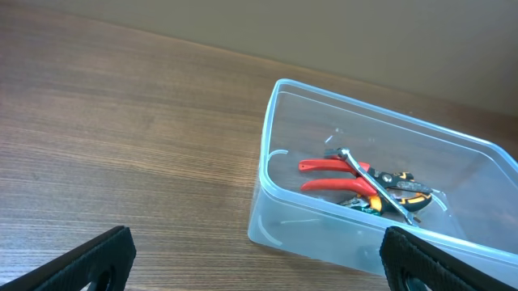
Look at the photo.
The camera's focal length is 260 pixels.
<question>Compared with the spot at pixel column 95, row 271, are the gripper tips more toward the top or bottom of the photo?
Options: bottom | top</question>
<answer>top</answer>
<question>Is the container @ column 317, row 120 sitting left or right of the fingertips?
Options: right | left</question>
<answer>right</answer>
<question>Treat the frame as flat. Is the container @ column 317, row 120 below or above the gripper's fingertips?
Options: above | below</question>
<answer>above</answer>
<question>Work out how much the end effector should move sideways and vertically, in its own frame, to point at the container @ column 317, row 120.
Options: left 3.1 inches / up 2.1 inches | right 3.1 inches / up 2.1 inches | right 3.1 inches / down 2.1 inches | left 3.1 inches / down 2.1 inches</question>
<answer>right 3.1 inches / down 2.1 inches</answer>
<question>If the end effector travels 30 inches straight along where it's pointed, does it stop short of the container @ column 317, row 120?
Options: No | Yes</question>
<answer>No</answer>
